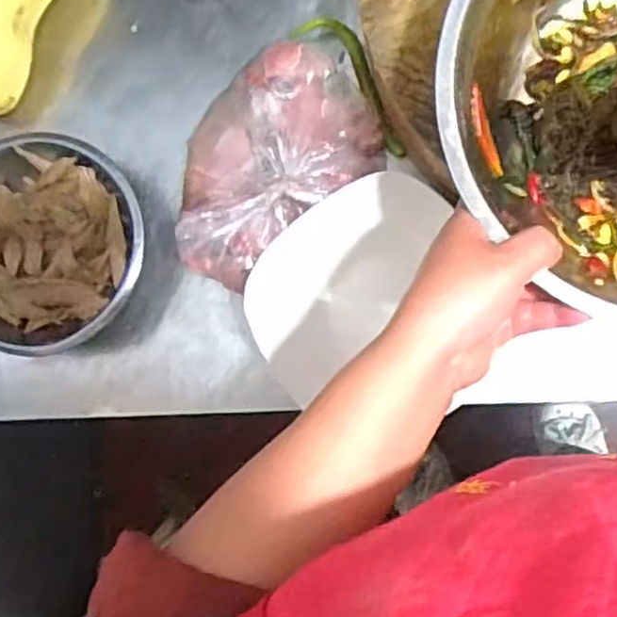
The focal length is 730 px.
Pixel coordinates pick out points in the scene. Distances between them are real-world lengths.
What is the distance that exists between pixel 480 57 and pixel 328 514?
27.1 cm

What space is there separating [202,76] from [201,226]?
16.9cm

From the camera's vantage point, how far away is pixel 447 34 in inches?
15.75

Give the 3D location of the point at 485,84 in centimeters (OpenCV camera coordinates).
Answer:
(10.6, -13.4, 43.6)

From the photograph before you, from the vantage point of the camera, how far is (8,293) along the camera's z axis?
0.57 meters

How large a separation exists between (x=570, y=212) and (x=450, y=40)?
5.02 inches

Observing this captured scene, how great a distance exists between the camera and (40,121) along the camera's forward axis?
621mm

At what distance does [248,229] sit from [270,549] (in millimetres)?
261

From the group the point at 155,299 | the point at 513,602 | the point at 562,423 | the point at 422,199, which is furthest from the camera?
the point at 562,423

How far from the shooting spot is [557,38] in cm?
45.8

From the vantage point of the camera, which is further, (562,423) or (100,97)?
(562,423)

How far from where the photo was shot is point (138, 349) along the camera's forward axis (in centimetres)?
60.7

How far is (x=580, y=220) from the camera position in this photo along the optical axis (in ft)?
1.44

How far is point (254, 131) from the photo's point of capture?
53.7 centimetres

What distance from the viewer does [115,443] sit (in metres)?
1.25

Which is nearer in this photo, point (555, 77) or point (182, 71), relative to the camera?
point (555, 77)

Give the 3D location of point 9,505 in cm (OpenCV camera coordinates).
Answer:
(-43.3, 28.9, 110.6)

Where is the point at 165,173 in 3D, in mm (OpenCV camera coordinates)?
(-114, -108, 612)

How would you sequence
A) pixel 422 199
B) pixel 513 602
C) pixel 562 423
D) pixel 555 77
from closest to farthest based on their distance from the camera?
pixel 513 602 < pixel 555 77 < pixel 422 199 < pixel 562 423

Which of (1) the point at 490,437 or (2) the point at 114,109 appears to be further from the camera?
(1) the point at 490,437

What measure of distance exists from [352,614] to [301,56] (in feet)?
1.37

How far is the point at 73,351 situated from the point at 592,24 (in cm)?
44.8

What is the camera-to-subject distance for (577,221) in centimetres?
44.0
